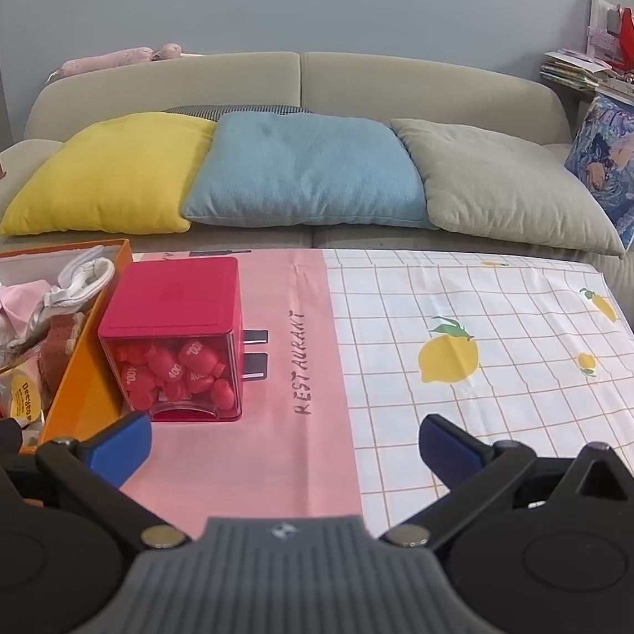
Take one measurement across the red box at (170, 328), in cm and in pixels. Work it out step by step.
True size ≈ 16.0 cm
Edge pixels: (170, 259), (170, 420)
Size in pixels = 420 - 259 = 161 px
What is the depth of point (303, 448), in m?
0.38
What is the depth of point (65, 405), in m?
0.28
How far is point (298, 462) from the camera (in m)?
0.36
